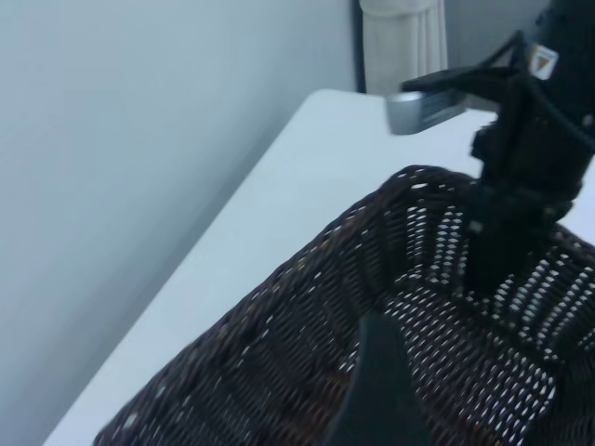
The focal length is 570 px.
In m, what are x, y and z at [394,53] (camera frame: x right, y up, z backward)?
(0.164, 0.318, -1.029)

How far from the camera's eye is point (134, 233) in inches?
28.57

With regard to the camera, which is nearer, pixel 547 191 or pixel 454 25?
pixel 547 191

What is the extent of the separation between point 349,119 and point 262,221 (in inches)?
9.04

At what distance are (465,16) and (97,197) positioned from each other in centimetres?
79.0

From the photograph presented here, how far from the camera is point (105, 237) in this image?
0.687 m

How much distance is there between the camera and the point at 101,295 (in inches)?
27.97

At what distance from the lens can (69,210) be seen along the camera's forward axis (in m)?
0.629

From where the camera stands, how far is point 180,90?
72.4 centimetres

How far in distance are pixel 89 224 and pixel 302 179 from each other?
11.52 inches

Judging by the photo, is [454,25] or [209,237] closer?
[209,237]

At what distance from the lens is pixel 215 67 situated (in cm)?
76.7

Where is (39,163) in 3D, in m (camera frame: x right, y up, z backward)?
(-0.266, 0.067, -0.579)

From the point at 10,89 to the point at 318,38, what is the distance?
1.867 ft

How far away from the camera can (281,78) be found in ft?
3.006

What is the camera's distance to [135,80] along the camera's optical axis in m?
0.655

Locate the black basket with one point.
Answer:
(456, 358)

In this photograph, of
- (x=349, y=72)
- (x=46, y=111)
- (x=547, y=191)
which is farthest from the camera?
(x=349, y=72)
